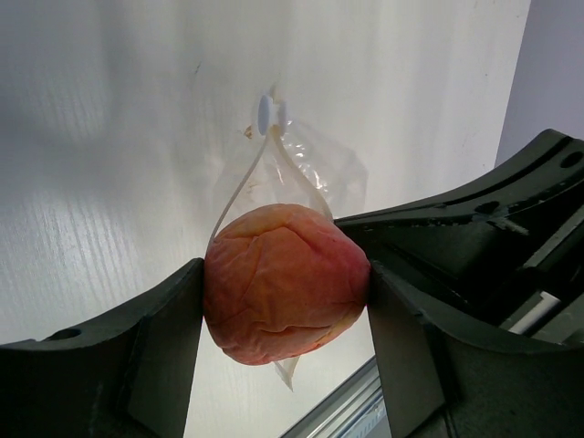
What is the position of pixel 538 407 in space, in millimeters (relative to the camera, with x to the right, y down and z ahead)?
(35, 26, 50)

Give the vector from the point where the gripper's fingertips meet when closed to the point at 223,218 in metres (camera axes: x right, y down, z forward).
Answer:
(-0.049, -0.022, 0.110)

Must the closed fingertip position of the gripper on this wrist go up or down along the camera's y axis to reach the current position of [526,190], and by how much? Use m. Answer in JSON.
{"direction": "up", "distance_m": 0.032}

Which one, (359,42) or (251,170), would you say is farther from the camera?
(359,42)

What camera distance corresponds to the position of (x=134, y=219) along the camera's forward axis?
0.721 ft

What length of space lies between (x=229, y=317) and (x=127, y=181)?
0.428 ft

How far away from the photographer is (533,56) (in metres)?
0.656

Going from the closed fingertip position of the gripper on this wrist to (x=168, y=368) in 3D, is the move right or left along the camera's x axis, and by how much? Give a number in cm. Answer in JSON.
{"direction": "left", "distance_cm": 3.2}

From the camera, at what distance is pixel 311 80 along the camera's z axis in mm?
291

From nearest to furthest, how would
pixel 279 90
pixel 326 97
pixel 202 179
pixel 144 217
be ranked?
pixel 144 217
pixel 202 179
pixel 279 90
pixel 326 97

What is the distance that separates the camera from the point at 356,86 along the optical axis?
331 millimetres

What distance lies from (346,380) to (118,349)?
0.477 meters

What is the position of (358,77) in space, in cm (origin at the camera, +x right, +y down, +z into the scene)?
(6.0, -13.5, 33.0)

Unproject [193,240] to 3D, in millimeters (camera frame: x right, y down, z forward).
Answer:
(-71, 13, 255)

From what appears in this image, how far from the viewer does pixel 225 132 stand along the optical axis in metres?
0.248

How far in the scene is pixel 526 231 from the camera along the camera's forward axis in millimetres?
139

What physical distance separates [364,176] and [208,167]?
0.631 feet

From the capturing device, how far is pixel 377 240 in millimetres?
165

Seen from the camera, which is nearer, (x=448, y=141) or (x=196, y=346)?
(x=196, y=346)

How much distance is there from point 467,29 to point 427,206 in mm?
413

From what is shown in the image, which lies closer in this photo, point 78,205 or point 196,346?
point 196,346

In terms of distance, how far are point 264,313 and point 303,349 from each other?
0.022 meters

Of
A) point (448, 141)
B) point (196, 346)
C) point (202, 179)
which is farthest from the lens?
point (448, 141)

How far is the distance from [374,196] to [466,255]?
258mm

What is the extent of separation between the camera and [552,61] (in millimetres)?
640

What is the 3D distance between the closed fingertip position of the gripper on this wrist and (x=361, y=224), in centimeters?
4.2

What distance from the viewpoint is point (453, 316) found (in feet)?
0.286
